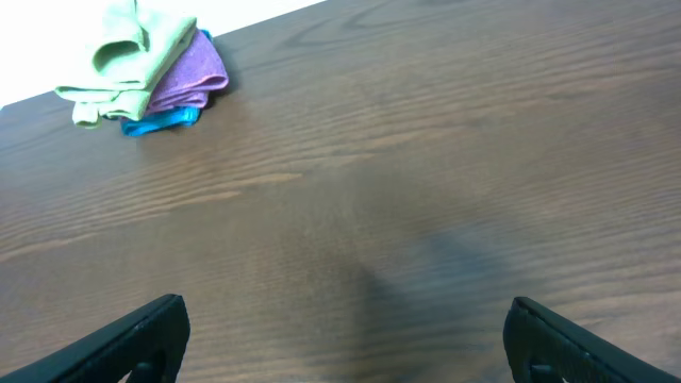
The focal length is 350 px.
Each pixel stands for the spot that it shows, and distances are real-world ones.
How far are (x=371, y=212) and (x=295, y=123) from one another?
150 mm

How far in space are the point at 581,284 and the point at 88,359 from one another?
10.04 inches

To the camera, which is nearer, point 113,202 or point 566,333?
point 566,333

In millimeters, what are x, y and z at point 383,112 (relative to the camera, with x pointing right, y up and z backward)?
(42, 83, -357)

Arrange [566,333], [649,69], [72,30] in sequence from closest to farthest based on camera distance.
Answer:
1. [566,333]
2. [649,69]
3. [72,30]

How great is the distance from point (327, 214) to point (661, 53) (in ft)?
1.125

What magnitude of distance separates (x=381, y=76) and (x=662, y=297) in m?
0.310

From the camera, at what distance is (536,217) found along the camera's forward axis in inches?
9.94

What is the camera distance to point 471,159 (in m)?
0.296

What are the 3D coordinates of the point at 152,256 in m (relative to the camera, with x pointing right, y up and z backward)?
(-0.174, -0.059, -0.313)

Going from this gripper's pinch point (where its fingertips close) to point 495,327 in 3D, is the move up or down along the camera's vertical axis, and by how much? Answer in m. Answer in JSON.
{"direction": "down", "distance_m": 0.051}

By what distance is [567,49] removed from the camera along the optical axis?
1.148 feet

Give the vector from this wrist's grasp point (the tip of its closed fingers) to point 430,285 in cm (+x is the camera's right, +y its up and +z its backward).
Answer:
(6.2, -3.2, -14.6)

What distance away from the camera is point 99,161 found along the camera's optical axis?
1.389ft

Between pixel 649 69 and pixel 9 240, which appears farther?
pixel 9 240

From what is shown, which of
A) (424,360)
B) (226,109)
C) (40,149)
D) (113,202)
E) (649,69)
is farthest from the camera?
(40,149)

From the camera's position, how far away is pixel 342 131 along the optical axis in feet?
1.163

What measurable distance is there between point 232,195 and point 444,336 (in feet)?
0.742

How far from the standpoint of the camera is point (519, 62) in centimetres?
35.6

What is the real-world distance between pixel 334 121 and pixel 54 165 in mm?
372

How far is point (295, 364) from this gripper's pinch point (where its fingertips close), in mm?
161

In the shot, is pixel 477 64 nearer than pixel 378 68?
Yes

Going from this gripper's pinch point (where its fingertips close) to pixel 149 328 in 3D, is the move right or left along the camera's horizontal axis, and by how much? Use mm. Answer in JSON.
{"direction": "left", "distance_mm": 44}

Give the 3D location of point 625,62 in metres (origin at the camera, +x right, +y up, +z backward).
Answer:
(0.265, 0.122, -0.322)

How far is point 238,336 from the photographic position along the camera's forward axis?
25.0cm

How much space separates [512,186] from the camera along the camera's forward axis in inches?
10.71

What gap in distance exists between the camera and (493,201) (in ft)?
0.881
